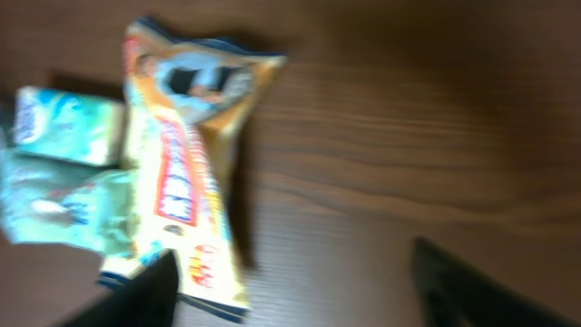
Query: Relative to the hand, does the teal wipes pack at pixel (69, 123) fall on the left or right?
Result: left
Query: distance camera the teal wipes pack at pixel (69, 123)
(in millimetres)
Result: approximately 231 millimetres
